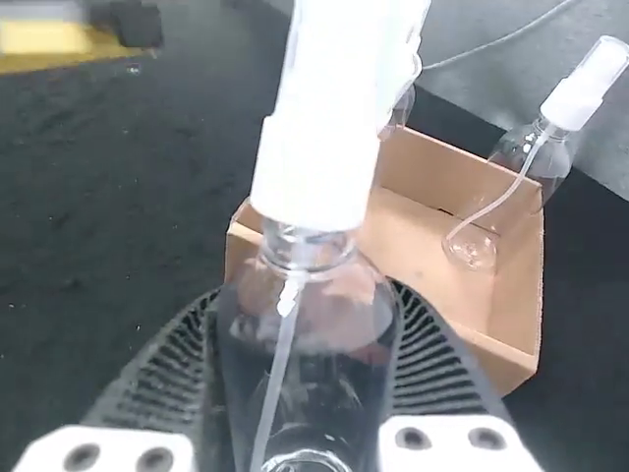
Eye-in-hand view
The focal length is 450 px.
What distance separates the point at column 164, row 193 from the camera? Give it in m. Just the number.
0.296
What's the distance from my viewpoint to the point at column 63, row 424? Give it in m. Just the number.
0.191
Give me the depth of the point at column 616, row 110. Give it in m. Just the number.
0.383
